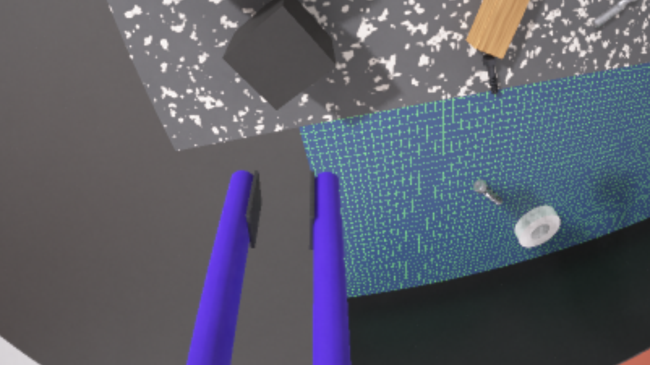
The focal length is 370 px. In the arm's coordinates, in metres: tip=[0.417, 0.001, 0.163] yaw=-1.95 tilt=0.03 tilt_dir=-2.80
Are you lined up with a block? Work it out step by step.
Block: at (501, 12)
Spot straight below the gripper: (293, 48)
Error right in the image ≈ 0.173 m
Error up in the image ≈ 0.026 m
Image right, in the arm's axes = (cos(yaw), sin(yaw)) = (cos(-1.95), sin(-1.95)) = (-0.370, -0.929)
Image up, in the arm's axes = (-sin(yaw), cos(yaw)) = (0.929, -0.370)
Move = error right * image right + error up * image up = 0.173 * (-0.370, -0.929) + 0.026 * (0.929, -0.370) = (-0.040, -0.170) m
Goal = tip + move = (0.417, 0.001) + (-0.040, -0.170) = (0.377, -0.169) m
Distance to move = sqrt((-0.040)^2 + (-0.170)^2) = 0.175 m
Lined up (within 0.02 m)? 0.175 >= 0.02, so no
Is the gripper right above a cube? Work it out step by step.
Cube: at (281, 51)
Spot straight below the gripper: (293, 48)
Error right in the image ≈ -0.009 m
Error up in the image ≈ -0.001 m
Image right, in the arm's axes = (cos(yaw), sin(yaw)) = (cos(-1.95), sin(-1.95)) = (-0.370, -0.929)
Image up, in the arm's axes = (-sin(yaw), cos(yaw)) = (0.929, -0.370)
Move = error right * image right + error up * image up = -0.009 * (-0.370, -0.929) + (-0.001) * (0.929, -0.370) = (0.002, 0.009) m
Goal = tip + move = (0.417, 0.001) + (0.002, 0.009) = (0.419, 0.010) m
Distance to move = sqrt(0.002^2 + 0.009^2) = 0.009 m
Lined up (within 0.02 m)? 0.009 < 0.02, so yes
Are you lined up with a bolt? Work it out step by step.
Bolt: at (491, 72)
Spot straight below the gripper: (293, 48)
Error right in the image ≈ 0.183 m
Error up in the image ≈ -0.036 m
Image right, in the arm's axes = (cos(yaw), sin(yaw)) = (cos(-1.95), sin(-1.95)) = (-0.370, -0.929)
Image up, in the arm's axes = (-sin(yaw), cos(yaw)) = (0.929, -0.370)
Move = error right * image right + error up * image up = 0.183 * (-0.370, -0.929) + (-0.036) * (0.929, -0.370) = (-0.101, -0.157) m
Goal = tip + move = (0.417, 0.001) + (-0.101, -0.157) = (0.316, -0.156) m
Distance to move = sqrt((-0.101)^2 + (-0.157)^2) = 0.187 m
Lined up (within 0.02 m)? 0.187 >= 0.02, so no
